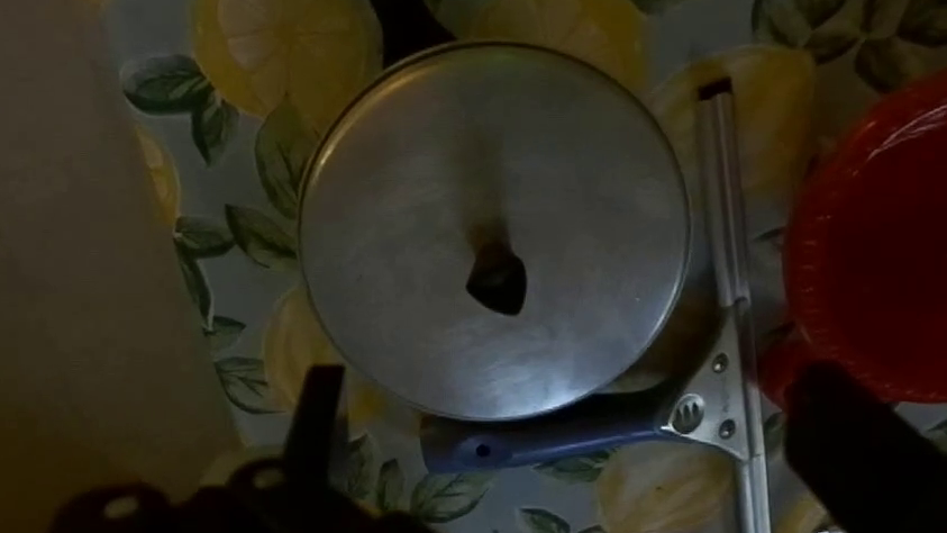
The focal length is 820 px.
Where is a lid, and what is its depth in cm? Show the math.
Pixel: (495, 204)
Edges: (299, 232), (688, 232)
Span in pixels = 688 - 299 = 389 px
Actual span ≈ 15.3 cm
Distance from the camera = focal length * actual span / span in pixels = 820 * 15.3 / 389 = 32.3 cm
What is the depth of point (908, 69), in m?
0.359
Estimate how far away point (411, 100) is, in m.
0.303
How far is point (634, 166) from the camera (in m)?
0.311
